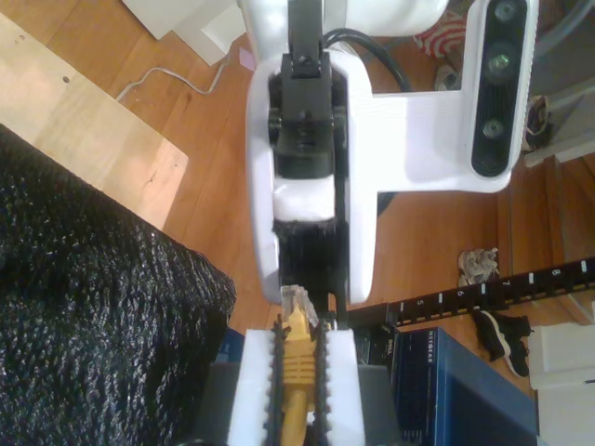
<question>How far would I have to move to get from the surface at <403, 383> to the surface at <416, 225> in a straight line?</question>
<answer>Approx. 2.23 m.</answer>
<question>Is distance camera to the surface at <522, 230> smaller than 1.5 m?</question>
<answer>No.</answer>
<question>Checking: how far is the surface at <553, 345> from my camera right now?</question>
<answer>Approx. 2.90 m.</answer>
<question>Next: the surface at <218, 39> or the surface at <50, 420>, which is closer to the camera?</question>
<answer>The surface at <50, 420>.</answer>
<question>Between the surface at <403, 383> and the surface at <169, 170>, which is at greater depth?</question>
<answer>The surface at <169, 170>.</answer>
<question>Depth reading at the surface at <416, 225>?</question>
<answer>Approx. 2.71 m.</answer>
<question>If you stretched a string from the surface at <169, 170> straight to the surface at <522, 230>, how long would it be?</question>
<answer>Approx. 2.66 m.</answer>
